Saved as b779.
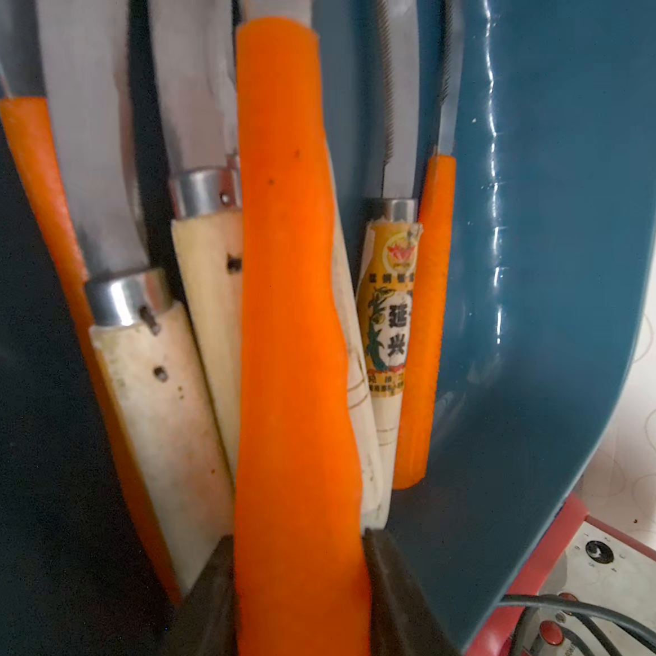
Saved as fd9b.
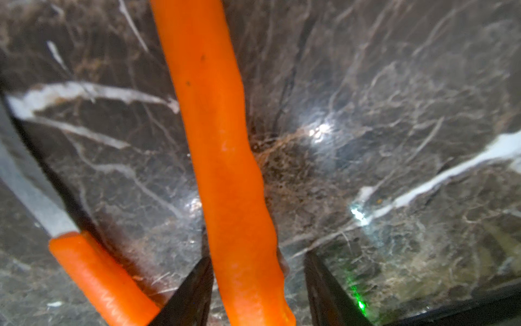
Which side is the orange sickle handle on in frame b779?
right
